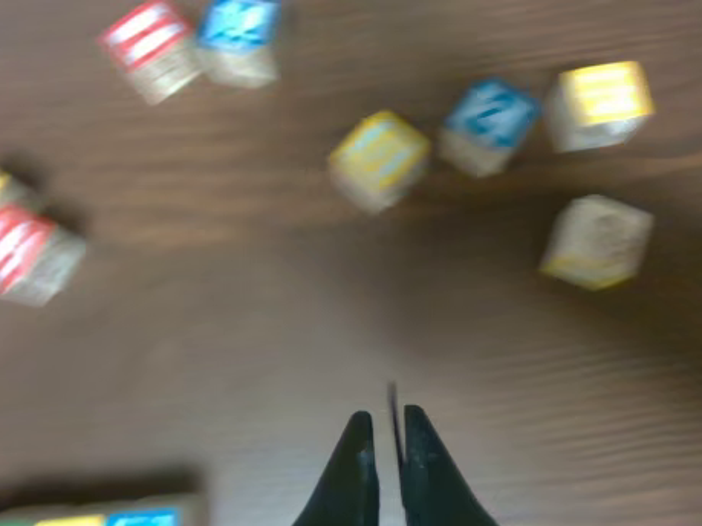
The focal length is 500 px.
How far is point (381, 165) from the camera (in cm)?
23.3
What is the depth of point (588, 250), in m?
0.223
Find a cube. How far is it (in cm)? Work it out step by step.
Pixel: (601, 106)
Edges: (591, 68), (607, 144)
Span in pixels = sqrt((607 - 591)**2 + (144 - 68)**2) = 78 px
Physical span ~ 3.9 cm
Distance from the camera = focal length * physical span / span in pixels = 500 * 3.9 / 78 = 25.0 cm
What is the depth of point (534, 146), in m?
0.268
